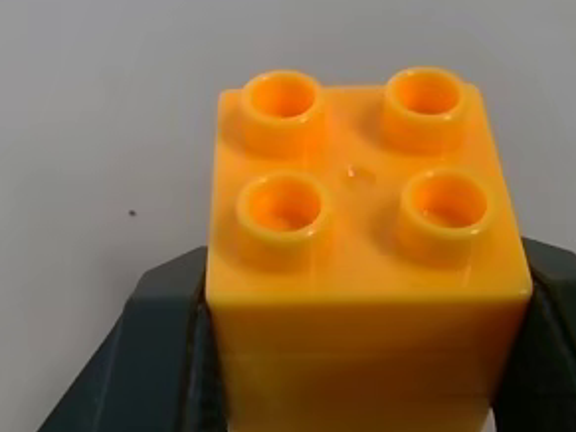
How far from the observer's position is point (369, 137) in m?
0.089

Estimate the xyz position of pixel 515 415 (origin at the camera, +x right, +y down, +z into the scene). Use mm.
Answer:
(24, 21, 81)

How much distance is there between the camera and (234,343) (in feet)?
0.260

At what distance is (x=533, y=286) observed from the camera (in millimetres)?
77

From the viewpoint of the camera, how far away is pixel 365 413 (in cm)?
9.1

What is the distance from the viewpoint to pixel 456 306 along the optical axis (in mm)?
74

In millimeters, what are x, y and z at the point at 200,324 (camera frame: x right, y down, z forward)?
(-8, 10, 74)

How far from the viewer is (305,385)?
85 millimetres

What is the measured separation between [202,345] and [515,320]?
3.1cm

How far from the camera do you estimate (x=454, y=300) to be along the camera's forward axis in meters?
0.074

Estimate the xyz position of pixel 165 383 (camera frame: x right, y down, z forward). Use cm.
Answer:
(-1.0, 1.4, 6.6)

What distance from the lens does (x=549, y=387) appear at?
2.79 inches

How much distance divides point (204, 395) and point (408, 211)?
26mm

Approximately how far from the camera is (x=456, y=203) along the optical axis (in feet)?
0.264

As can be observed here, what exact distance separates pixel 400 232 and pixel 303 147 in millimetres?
16
